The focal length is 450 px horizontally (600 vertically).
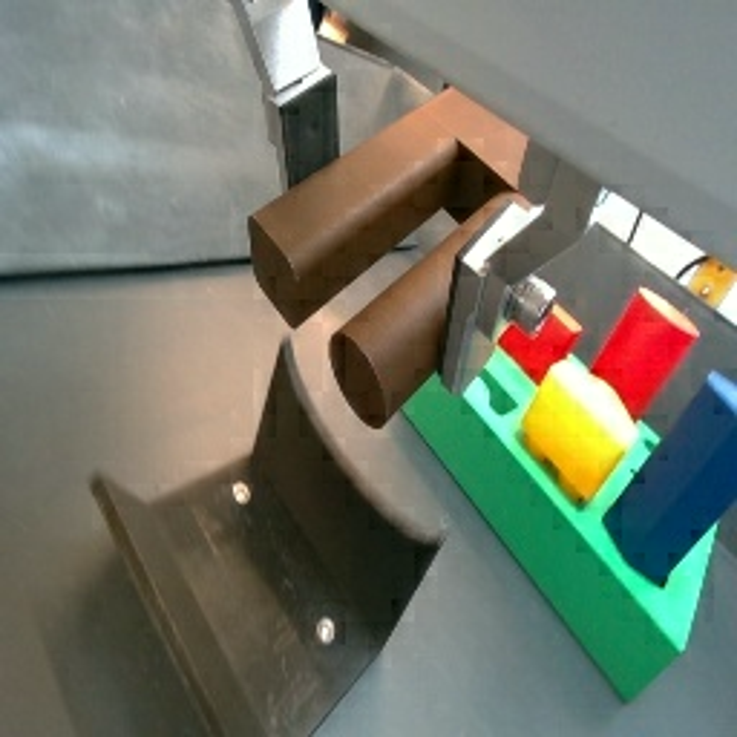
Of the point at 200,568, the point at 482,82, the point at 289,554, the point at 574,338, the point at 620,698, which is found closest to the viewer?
the point at 482,82

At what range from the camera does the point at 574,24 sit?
0.201 feet

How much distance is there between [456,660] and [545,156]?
232 millimetres

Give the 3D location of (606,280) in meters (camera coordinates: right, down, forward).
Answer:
(0.298, -0.080, 0.540)

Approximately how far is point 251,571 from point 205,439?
81mm

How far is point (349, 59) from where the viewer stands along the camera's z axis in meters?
0.597

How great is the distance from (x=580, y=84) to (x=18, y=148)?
372 millimetres

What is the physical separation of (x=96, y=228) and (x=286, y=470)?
0.701 feet

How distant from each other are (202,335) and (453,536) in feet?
0.731

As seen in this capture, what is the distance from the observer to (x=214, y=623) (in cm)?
21.3

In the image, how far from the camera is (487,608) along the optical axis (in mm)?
296

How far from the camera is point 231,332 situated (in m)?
0.369

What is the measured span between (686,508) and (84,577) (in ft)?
1.109

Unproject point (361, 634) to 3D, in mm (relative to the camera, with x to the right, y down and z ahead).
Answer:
(1, 107, 240)

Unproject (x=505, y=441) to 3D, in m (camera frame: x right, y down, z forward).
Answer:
(0.108, 0.041, 0.335)

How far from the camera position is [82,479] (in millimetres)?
238

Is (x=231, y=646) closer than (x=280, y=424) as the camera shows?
Yes

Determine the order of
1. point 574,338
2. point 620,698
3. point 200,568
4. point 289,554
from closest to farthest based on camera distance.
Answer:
point 200,568
point 289,554
point 620,698
point 574,338

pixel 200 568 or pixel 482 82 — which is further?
pixel 200 568

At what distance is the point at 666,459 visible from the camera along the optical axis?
0.933 ft

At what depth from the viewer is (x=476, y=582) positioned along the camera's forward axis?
30.7 centimetres

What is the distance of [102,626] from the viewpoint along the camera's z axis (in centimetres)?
19.9
